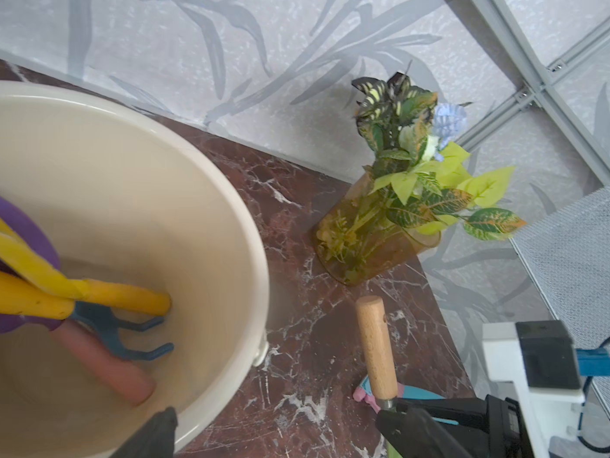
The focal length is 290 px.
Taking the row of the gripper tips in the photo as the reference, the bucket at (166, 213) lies above it.
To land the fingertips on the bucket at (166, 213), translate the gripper 11.0 centimeters to the left, 0.3 centimeters up and 19.3 centimeters forward.
